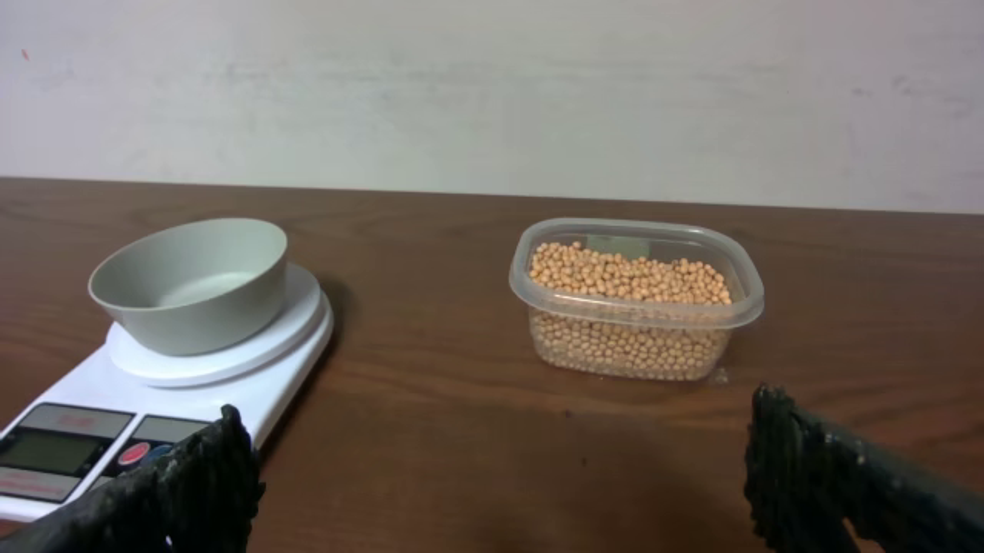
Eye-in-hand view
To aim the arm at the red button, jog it 0.200 m left and 0.136 m down.
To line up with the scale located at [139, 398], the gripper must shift left.
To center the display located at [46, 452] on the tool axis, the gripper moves 0.249 m left and 0.136 m down.
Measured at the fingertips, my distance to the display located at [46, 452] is 0.315 m.
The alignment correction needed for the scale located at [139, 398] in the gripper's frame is 0.217 m left and 0.126 m down.
